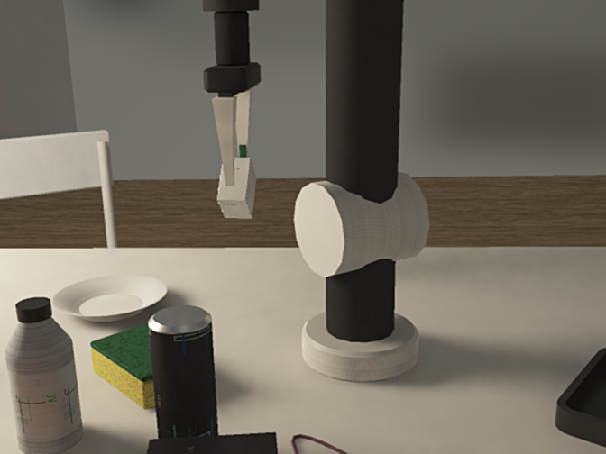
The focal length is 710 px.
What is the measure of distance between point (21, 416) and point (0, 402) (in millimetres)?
118

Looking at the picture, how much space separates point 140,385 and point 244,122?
47.9 cm

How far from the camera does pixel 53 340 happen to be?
613 millimetres

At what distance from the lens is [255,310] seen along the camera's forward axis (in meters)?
0.941

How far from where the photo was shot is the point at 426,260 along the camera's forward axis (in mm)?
1123

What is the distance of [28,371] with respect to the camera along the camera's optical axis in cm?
60.3

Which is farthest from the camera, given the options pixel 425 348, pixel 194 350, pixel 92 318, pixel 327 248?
pixel 92 318

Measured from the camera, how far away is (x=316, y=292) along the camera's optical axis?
1.000 meters

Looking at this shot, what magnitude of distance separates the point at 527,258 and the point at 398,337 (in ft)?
1.431

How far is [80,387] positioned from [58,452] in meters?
0.121

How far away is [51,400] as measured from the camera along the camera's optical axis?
61.5 cm

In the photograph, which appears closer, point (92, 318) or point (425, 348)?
point (425, 348)

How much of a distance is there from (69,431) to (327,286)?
0.300 meters

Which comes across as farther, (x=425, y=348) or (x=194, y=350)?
(x=425, y=348)

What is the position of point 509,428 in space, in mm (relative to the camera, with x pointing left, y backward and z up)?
(-193, -662, -188)

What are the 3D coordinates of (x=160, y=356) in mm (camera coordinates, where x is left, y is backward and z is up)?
(117, -576, -106)

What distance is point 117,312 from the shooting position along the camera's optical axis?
36.68 inches

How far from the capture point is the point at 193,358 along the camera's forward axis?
1.890 ft

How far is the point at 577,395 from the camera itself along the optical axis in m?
0.695

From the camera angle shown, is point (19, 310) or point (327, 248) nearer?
point (19, 310)

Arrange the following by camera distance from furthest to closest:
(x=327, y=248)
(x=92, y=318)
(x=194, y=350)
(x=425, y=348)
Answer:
(x=92, y=318), (x=425, y=348), (x=327, y=248), (x=194, y=350)

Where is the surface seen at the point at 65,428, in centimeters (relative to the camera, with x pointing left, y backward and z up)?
(21.4, -63.0, -18.2)

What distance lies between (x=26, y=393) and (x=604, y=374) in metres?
0.578
